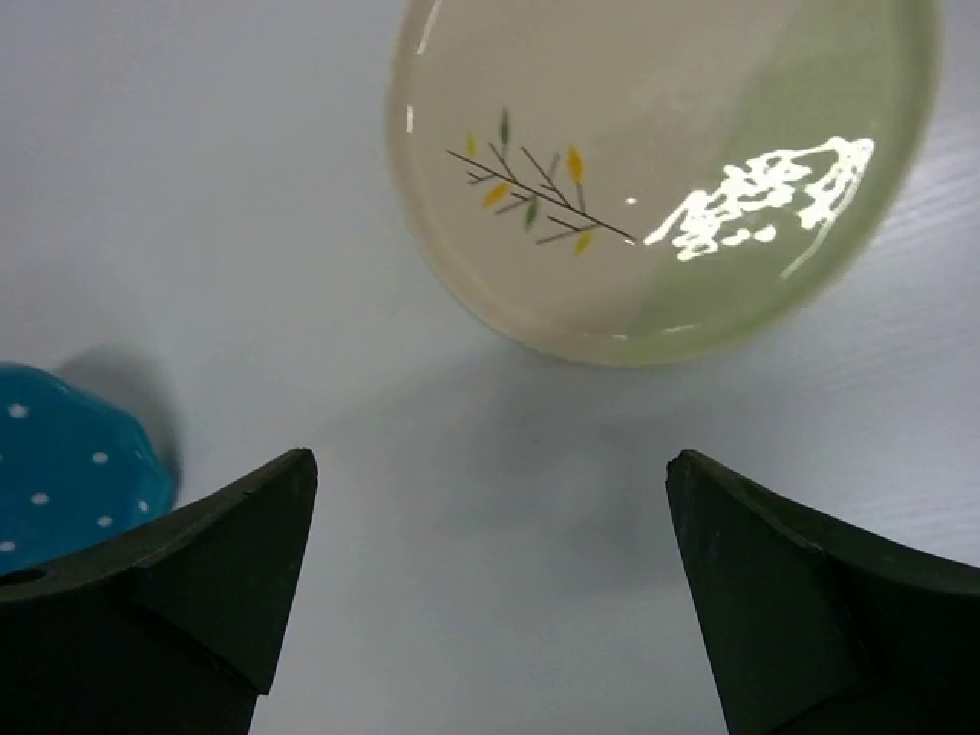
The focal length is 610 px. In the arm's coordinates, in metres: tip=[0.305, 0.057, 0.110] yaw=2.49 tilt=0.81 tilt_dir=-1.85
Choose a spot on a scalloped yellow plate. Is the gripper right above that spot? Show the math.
Scalloped yellow plate: at (634, 179)
Where the gripper would land: (596, 393)
Error right in the image ≈ 0.016 m
Error up in the image ≈ 0.088 m
Image right, in the arm's axes = (cos(yaw), sin(yaw)) = (cos(2.49), sin(2.49)) = (-0.795, 0.606)
Image up, in the arm's axes = (-sin(yaw), cos(yaw)) = (-0.606, -0.795)
Move = error right · image right + error up · image up = 0.016 · (-0.795, 0.606) + 0.088 · (-0.606, -0.795) = (-0.066, -0.060) m
Goal = tip + move = (0.305, 0.057) + (-0.066, -0.060) = (0.239, -0.003) m
Length of the move = √((-0.066)² + (-0.060)²) = 0.089 m
Lined up (within 0.02 m)? 0.089 ≥ 0.02, so no
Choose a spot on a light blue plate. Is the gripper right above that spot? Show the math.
Light blue plate: at (83, 475)
Where the gripper would land: (596, 393)
Error right in the image ≈ -0.256 m
Error up in the image ≈ -0.047 m
Image right, in the arm's axes = (cos(yaw), sin(yaw)) = (cos(2.49), sin(2.49)) = (-0.795, 0.606)
Image up, in the arm's axes = (-sin(yaw), cos(yaw)) = (-0.606, -0.795)
Move = error right · image right + error up · image up = -0.256 · (-0.795, 0.606) + (-0.047) · (-0.606, -0.795) = (0.232, -0.118) m
Goal = tip + move = (0.305, 0.057) + (0.232, -0.118) = (0.537, -0.061) m
Length of the move = √(0.232² + (-0.118)²) = 0.260 m
Lined up (within 0.02 m)? 0.260 ≥ 0.02, so no
